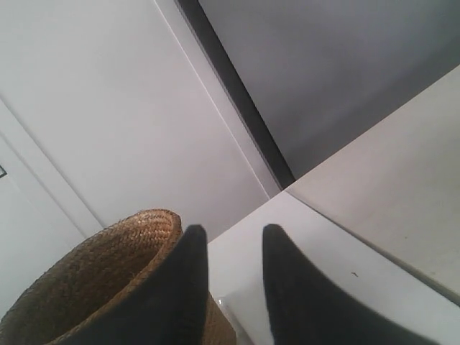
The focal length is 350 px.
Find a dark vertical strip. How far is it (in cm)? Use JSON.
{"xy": [237, 94], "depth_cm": 120.3}
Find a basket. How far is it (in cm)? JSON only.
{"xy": [94, 281], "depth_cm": 60.4}
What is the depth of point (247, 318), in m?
0.600
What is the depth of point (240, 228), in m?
0.869
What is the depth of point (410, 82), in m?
1.184
